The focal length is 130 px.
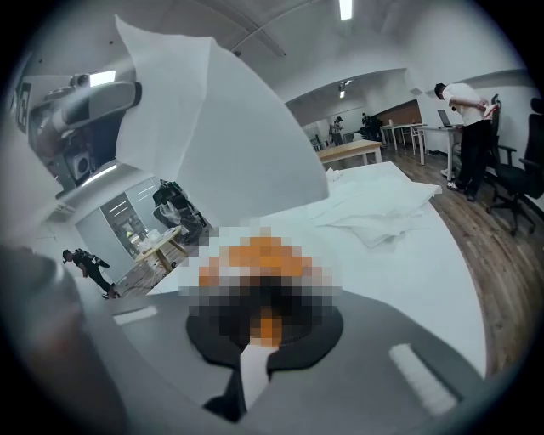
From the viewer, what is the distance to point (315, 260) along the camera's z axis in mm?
181

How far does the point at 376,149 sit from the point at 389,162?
2.443 feet

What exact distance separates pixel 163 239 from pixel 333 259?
51.85 inches

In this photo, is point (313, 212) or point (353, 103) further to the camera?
point (353, 103)

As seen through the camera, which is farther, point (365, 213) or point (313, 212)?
point (313, 212)

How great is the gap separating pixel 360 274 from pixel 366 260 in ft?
0.078

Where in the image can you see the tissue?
(222, 127)

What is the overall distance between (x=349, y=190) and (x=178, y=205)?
1757 mm

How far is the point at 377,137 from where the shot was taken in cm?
257.6

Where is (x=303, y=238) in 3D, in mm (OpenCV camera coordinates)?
(53, 52, 238)

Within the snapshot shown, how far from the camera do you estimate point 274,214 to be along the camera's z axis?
0.390m

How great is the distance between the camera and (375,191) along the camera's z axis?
0.776 ft

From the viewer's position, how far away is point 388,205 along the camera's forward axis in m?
0.180

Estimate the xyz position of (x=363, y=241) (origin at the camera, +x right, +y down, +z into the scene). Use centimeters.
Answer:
(13.3, 4.6, 16.8)

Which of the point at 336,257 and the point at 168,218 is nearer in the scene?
the point at 336,257

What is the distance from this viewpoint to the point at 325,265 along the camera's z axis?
0.542 feet

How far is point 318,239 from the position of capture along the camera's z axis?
0.218 metres

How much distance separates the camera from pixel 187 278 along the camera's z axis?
9.84 inches
